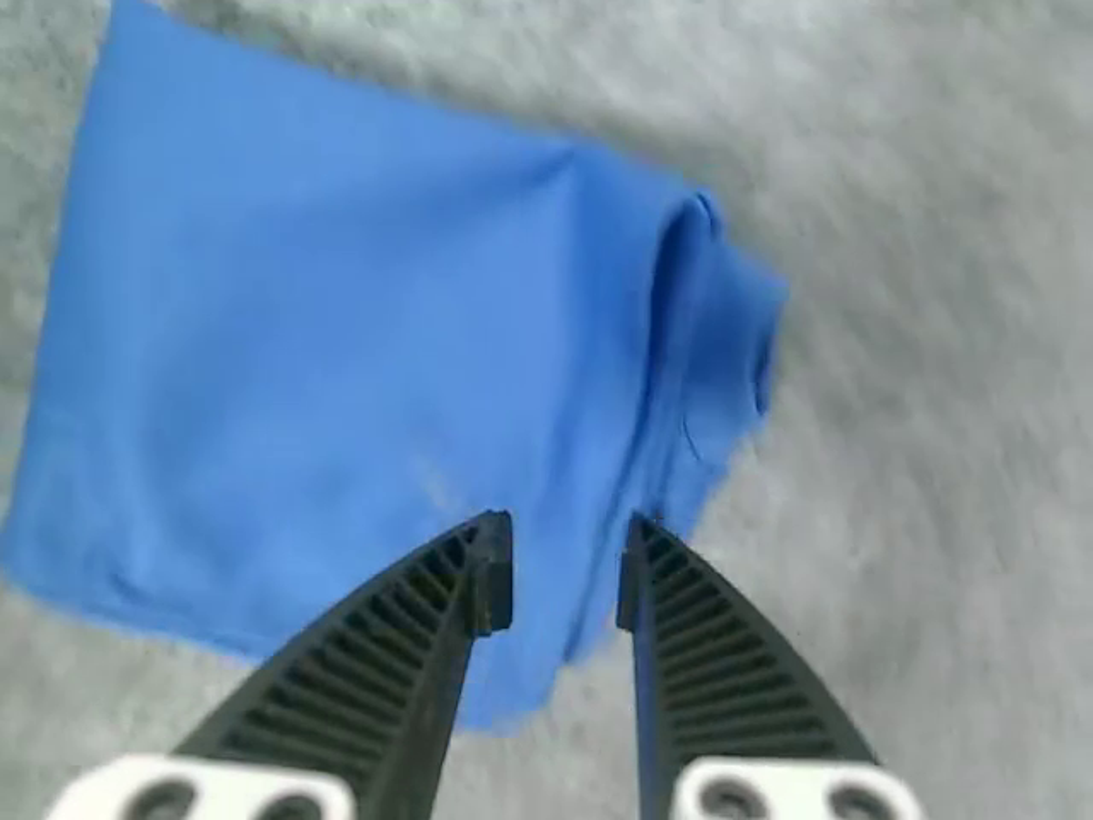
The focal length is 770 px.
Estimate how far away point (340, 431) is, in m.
0.204
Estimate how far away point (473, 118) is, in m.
0.193
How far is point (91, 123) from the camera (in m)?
0.183
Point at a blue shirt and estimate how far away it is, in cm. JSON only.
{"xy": [344, 342], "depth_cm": 20.0}
